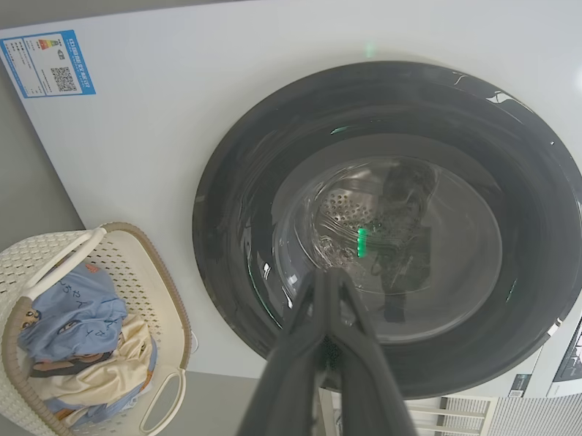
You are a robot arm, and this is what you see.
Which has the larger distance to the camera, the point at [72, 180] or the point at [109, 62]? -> the point at [72, 180]
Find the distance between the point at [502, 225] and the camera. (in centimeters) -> 39.0 cm
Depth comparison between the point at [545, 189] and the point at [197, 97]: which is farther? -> the point at [197, 97]
